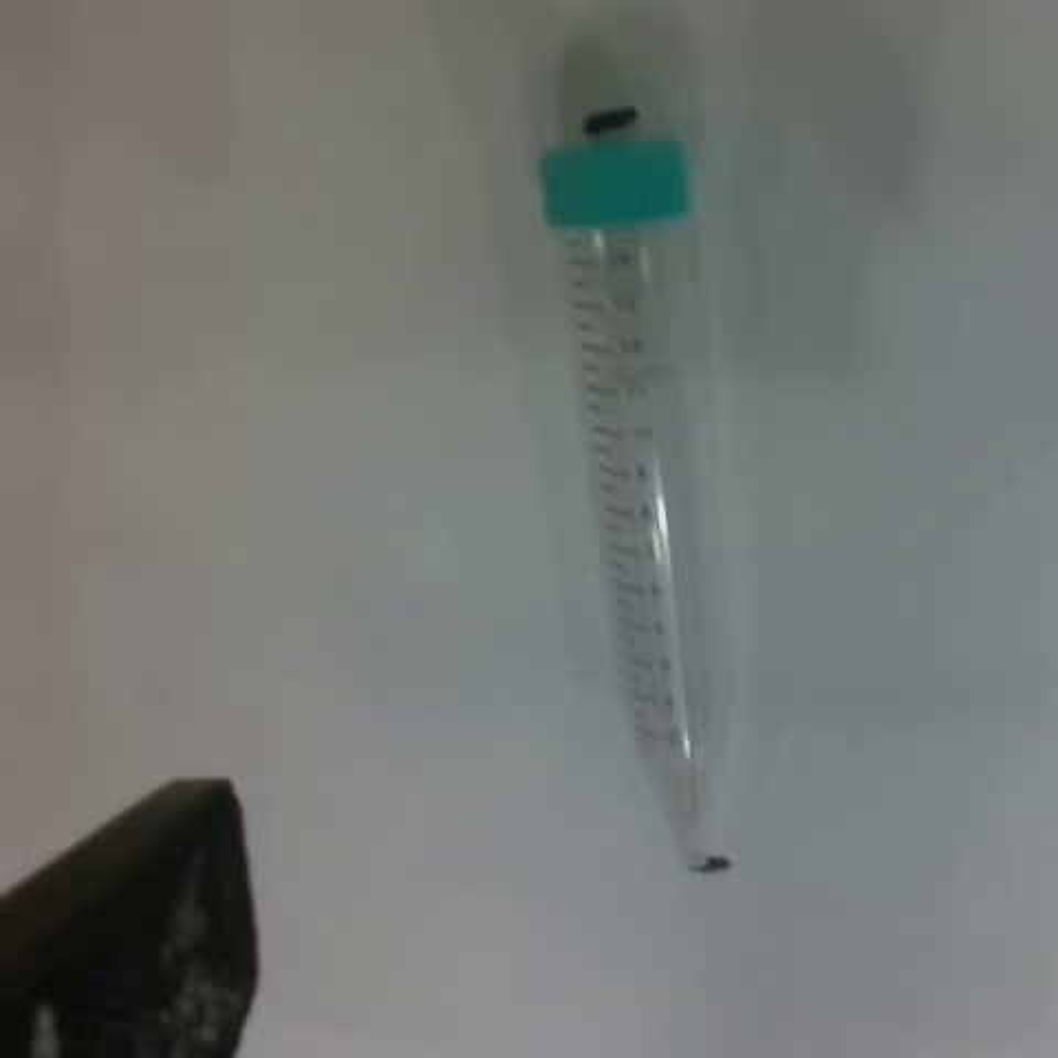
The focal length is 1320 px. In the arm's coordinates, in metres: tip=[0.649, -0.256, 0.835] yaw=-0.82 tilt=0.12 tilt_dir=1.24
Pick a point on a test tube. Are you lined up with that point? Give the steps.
Test tube: at (640, 508)
Spot straight below the gripper: (763, 543)
Offset right in the image ≈ -0.021 m
Offset up in the image ≈ 0.006 m
Image right, in the arm's axes = (cos(yaw), sin(yaw)) = (cos(-0.82), sin(-0.82)) = (0.682, -0.731)
Image up, in the arm's axes = (-sin(yaw), cos(yaw)) = (0.731, 0.682)
Move = offset right · image right + offset up · image up = -0.021 · (0.682, -0.731) + 0.006 · (0.731, 0.682) = (-0.010, 0.019) m
Target = tip + move = (0.649, -0.256) + (-0.010, 0.019) = (0.639, -0.237) m
Distance to move = √((-0.010)² + 0.019²) = 0.021 m
Lined up (within 0.02 m)? 0.021 ≥ 0.02, so no
